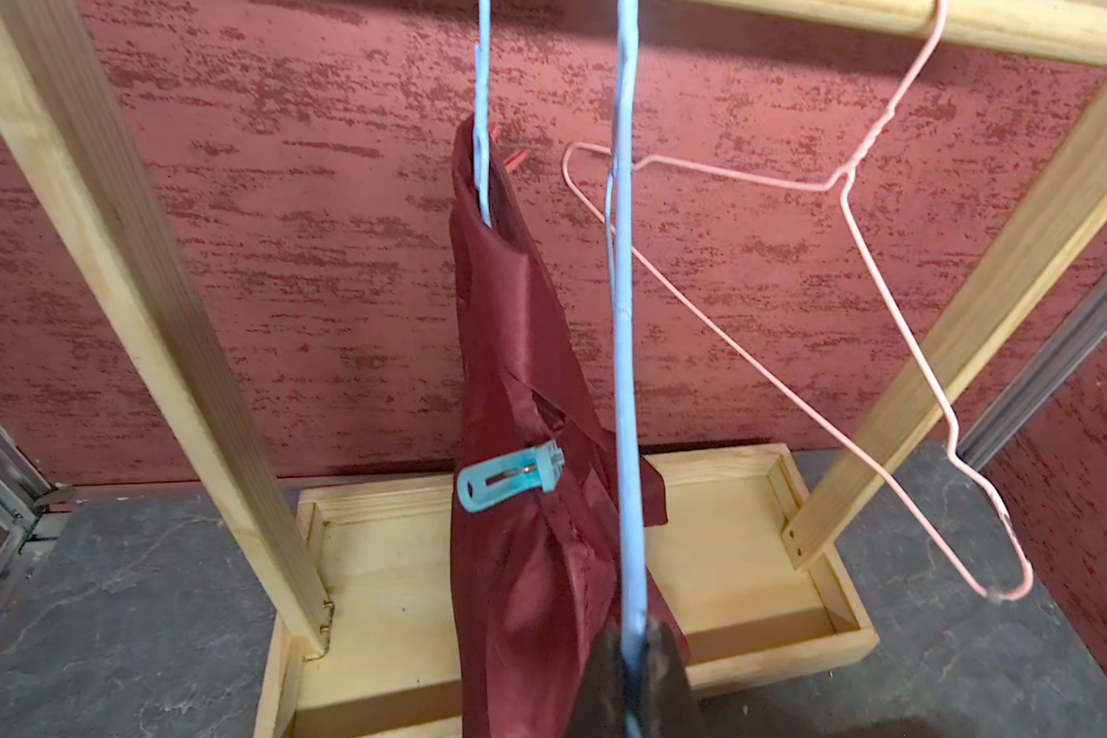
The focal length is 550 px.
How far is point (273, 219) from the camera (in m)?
0.434
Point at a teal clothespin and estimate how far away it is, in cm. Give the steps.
Location: (509, 479)
Opposite edges: (457, 494), (563, 462)
Span in pixels = √((563 - 457)² + (494 - 462)²) = 111 px
True span ≈ 3.7 cm
Depth = focal length × true span / span in pixels = 550 × 3.7 / 111 = 18.3 cm
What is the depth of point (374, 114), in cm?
39.2
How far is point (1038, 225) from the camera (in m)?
0.361
